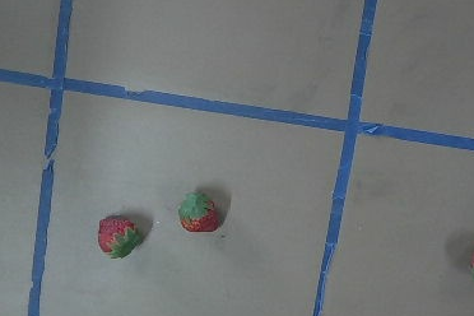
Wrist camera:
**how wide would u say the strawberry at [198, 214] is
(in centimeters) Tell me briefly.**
In reality, the strawberry at [198, 214] is 2.9 cm wide.

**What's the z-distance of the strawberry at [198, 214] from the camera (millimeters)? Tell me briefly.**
The z-distance from the camera to the strawberry at [198, 214] is 469 mm.

